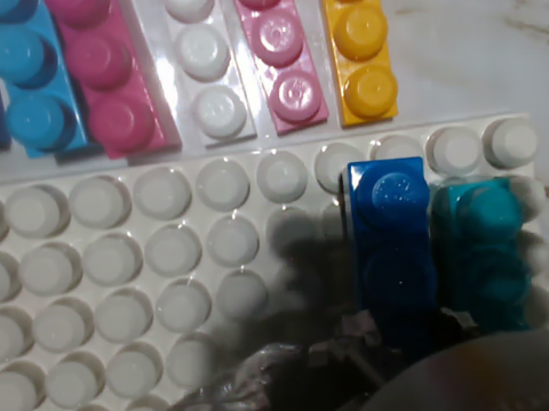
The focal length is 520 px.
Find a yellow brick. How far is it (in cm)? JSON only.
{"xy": [367, 110], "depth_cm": 27.6}
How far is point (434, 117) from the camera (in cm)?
31.1
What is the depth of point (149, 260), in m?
0.270
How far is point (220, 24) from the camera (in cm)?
27.9
